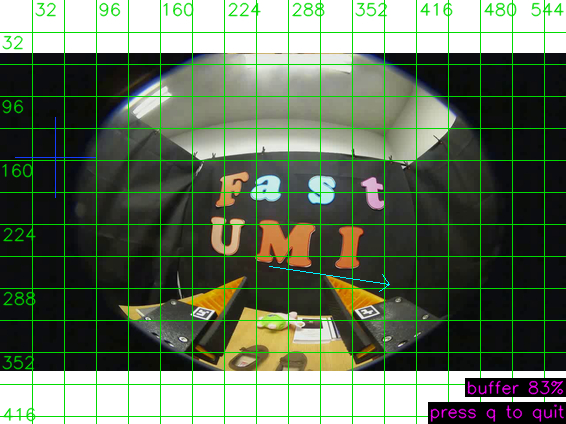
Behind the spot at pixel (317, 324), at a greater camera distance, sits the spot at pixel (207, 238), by 48.3 centimetres.
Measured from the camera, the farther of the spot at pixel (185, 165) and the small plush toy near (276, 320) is the spot at pixel (185, 165).
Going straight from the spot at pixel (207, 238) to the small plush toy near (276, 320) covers 85.3 centimetres.
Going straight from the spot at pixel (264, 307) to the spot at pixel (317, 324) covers 38.5 centimetres.
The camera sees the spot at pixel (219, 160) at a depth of 128.8 centimetres.
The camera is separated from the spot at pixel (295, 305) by 73.9 centimetres.
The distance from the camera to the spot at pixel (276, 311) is 74.0 centimetres.
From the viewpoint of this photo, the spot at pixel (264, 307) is 76.1 centimetres away.
